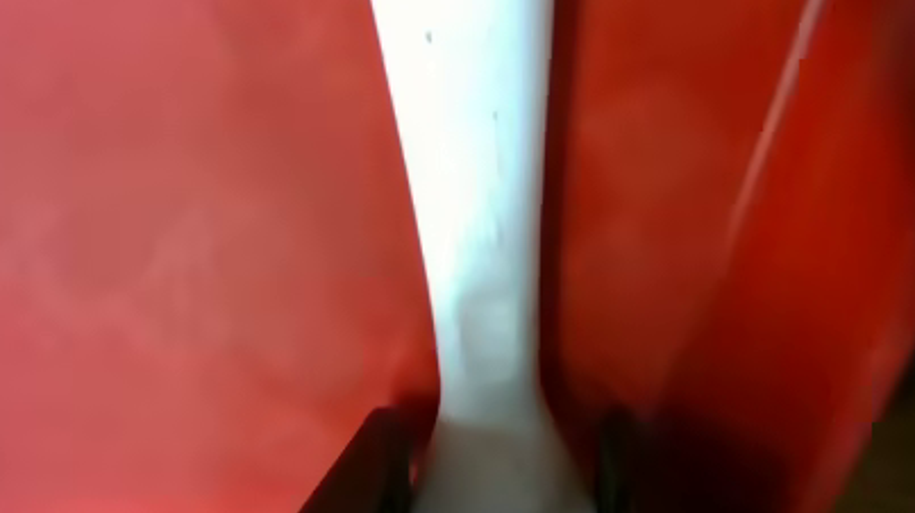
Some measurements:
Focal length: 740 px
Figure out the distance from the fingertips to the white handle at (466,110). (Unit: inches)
1.8 inches
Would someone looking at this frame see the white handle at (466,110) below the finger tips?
no
